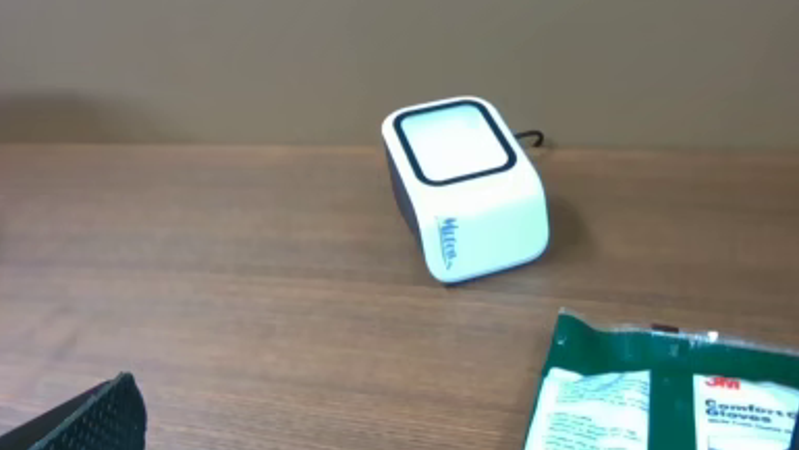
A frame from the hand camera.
How much space is there between your fingertips and the packet at (667, 407) in cm?
24.0 cm
